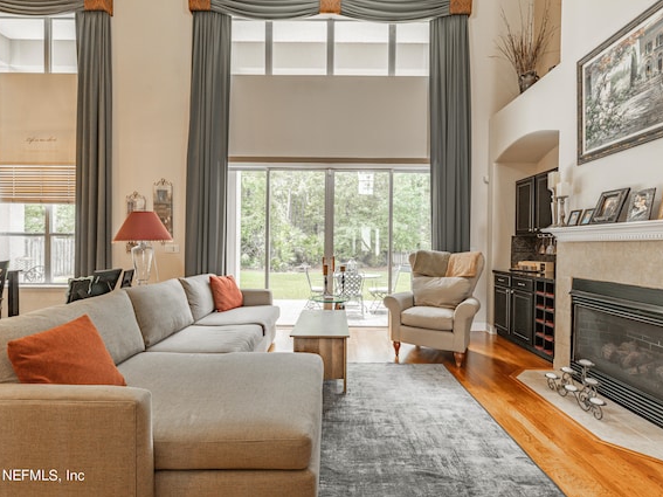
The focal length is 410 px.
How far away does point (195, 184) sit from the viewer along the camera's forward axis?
5.33m

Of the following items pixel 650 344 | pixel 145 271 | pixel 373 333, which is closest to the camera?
pixel 650 344

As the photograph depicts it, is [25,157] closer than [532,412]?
No

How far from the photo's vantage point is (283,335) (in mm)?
5118

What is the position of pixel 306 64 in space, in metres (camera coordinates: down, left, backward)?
(-2.56, 0.34, -5.67)

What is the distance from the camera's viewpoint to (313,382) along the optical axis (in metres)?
2.03

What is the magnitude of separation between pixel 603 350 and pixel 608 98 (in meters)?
1.95

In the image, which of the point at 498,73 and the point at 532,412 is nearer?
the point at 532,412

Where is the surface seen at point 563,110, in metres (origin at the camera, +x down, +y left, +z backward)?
(-1.30, -2.18, -3.84)

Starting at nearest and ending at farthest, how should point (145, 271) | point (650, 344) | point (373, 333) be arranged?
point (650, 344) < point (145, 271) < point (373, 333)

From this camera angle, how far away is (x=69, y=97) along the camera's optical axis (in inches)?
215

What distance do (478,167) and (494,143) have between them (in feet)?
1.17

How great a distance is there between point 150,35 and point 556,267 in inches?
225

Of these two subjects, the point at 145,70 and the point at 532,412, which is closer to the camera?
the point at 532,412

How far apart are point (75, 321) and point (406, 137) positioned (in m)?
4.64

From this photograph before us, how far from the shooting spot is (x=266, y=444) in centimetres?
144

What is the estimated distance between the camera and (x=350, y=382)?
3.36 metres

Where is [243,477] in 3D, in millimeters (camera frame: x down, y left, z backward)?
(811, 311, -1438)

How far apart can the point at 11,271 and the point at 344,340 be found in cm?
413

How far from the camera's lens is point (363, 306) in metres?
5.84

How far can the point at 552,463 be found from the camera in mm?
2150

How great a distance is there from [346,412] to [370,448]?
0.51m

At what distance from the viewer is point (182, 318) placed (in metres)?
3.38
